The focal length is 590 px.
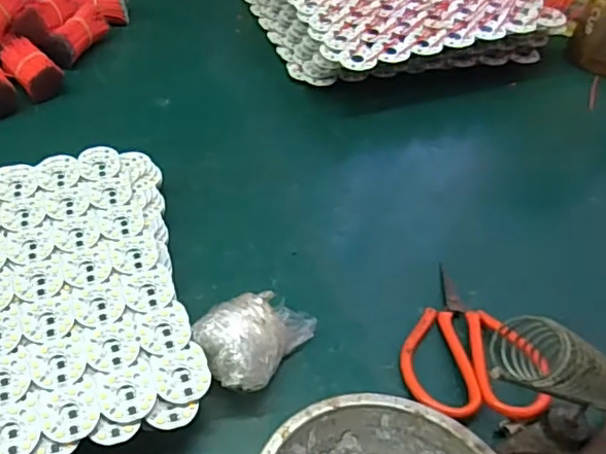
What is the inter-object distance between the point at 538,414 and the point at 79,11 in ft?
1.669

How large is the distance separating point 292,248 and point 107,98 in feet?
0.779

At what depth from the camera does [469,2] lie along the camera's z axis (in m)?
0.578

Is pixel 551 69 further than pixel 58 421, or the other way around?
pixel 551 69

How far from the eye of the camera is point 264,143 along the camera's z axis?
1.653 feet

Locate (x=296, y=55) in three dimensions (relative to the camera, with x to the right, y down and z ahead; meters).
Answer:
(-0.011, -0.164, 0.580)

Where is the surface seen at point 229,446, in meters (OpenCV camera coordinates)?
(-0.043, 0.122, 0.329)

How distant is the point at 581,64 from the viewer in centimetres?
62.6

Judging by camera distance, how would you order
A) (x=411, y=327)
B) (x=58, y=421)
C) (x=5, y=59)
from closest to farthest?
(x=58, y=421) < (x=411, y=327) < (x=5, y=59)

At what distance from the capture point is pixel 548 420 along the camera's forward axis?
35.0cm

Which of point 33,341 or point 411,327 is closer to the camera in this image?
point 33,341

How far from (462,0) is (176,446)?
18.25 inches

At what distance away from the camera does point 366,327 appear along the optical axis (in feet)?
1.285

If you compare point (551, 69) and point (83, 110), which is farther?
point (551, 69)

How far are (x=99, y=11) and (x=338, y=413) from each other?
467 millimetres

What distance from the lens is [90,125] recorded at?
1.622ft

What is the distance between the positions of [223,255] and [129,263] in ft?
0.257

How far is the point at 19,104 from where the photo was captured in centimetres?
49.9

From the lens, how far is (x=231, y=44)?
607 mm

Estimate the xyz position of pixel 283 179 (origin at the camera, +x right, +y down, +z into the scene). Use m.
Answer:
(-0.019, -0.038, 0.479)

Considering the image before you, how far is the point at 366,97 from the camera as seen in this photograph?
564 mm

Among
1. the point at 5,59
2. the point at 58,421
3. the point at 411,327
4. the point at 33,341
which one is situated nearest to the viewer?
the point at 58,421

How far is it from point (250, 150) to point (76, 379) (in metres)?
0.254
